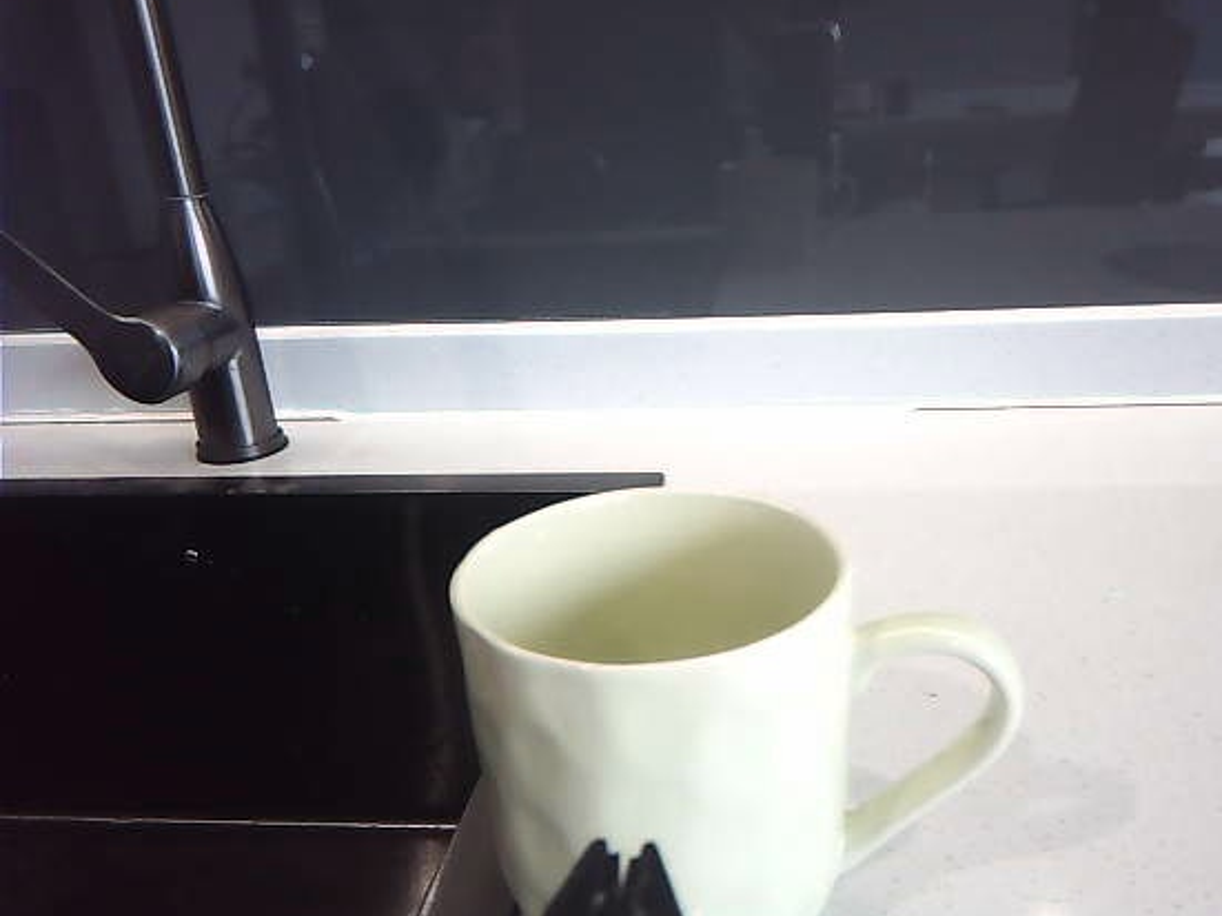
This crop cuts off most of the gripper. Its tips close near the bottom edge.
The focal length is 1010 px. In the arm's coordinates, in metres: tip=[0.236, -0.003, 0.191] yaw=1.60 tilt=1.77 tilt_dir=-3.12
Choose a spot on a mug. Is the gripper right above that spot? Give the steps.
Mug: at (668, 710)
Where the gripper would land: below the picture
Gap right in the picture ~ -0.003 m
Gap up in the picture ~ 0.088 m
Picture right, in the arm's axes = (cos(yaw), sin(yaw)) = (cos(1.60), sin(1.60)) = (-0.029, 1.000)
Picture up, in the arm's axes = (-sin(yaw), cos(yaw)) = (-1.000, -0.029)
Move = gap right * picture right + gap up * picture up = -0.003 * (-0.029, 1.000) + 0.088 * (-1.000, -0.029) = (-0.088, -0.006) m
Target = tip + move = (0.236, -0.003) + (-0.088, -0.006) = (0.148, -0.009) m
Distance to move = sqrt((-0.088)**2 + (-0.006)**2) = 0.088 m
Lined up (within 0.02 m)? 0.088 >= 0.02, so no
